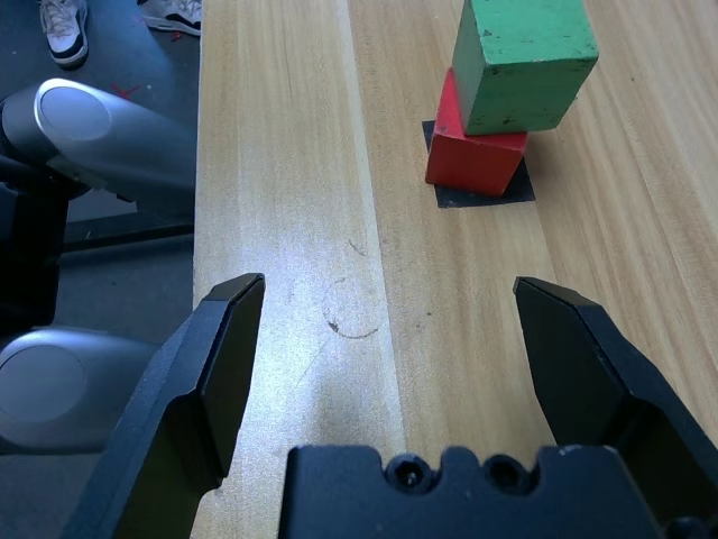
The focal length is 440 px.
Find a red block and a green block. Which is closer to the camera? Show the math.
Red block: at (479, 163), depth ≈ 20.8 cm
Green block: at (524, 53), depth ≈ 16.2 cm
Comparison: 16.2 < 20.8
Closer: green block
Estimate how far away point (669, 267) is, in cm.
20.7
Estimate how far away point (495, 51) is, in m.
0.163
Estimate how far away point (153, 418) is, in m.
0.073
